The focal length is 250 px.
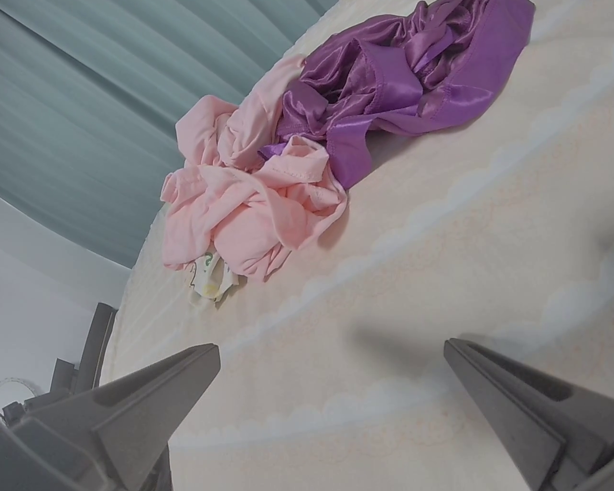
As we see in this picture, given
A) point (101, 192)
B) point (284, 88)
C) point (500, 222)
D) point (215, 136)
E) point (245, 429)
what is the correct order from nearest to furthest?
point (500, 222) → point (245, 429) → point (284, 88) → point (215, 136) → point (101, 192)

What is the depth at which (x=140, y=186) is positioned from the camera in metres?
1.659

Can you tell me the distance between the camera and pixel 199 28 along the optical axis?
96.0cm

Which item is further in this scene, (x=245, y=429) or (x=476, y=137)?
(x=245, y=429)

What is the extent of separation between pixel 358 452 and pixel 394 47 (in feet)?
0.917

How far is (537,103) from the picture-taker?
9.3cm

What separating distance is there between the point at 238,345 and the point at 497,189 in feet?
0.733

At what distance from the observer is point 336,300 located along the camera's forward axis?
0.506ft

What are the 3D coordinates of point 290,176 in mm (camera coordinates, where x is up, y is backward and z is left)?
(51, -180, 12)

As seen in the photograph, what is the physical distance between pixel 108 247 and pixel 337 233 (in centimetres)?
279.2

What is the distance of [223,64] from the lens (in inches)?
44.61

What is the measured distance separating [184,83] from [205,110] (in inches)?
52.01

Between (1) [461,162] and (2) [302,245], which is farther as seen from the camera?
(2) [302,245]

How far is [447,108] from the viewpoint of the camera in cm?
13.3

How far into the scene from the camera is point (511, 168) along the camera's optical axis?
0.098 meters

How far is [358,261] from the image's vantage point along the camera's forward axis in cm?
15.4

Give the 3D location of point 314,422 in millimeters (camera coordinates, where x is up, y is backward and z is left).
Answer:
(-102, -126, -3)

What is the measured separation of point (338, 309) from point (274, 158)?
12.3cm

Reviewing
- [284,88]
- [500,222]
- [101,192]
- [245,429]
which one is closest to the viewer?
[500,222]

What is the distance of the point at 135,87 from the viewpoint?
1129 mm

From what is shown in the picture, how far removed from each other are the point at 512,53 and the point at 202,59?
1.507 m

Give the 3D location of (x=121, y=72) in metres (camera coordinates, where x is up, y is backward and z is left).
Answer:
(0.970, -1.043, 1.105)

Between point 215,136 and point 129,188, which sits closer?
point 215,136
